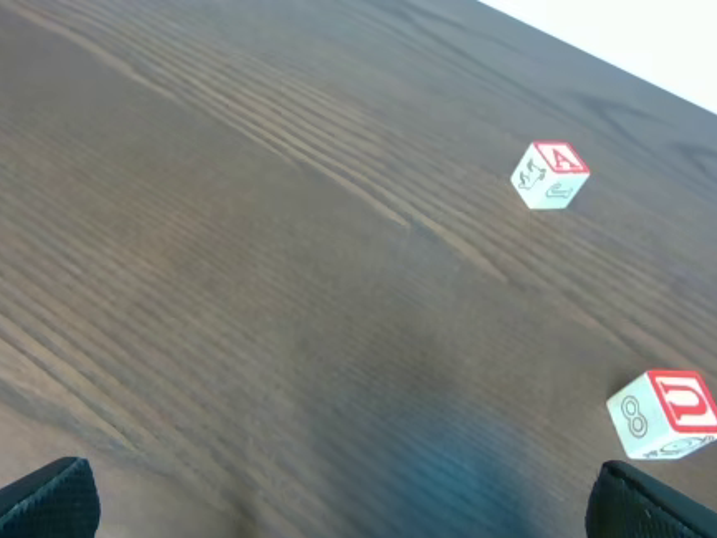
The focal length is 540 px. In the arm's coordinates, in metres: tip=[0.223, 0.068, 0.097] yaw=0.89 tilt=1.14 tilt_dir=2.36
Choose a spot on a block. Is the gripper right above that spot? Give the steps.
Block: at (663, 411)
Where the gripper would land: below the image
Gap right in the image ≈ 0.164 m
Gap up in the image ≈ 0.075 m
Image right, in the arm's axes = (cos(yaw), sin(yaw)) = (cos(0.89), sin(0.89)) = (0.629, 0.777)
Image up, in the arm's axes = (-sin(yaw), cos(yaw)) = (-0.777, 0.629)
Move = gap right * image right + gap up * image up = 0.164 * (0.629, 0.777) + 0.075 * (-0.777, 0.629) = (0.045, 0.175) m
Target = tip + move = (0.223, 0.068) + (0.045, 0.175) = (0.268, 0.243) m
Length of the move = sqrt(0.045^2 + 0.175^2) = 0.181 m
Lined up (within 0.02 m)? 0.181 >= 0.02, so no
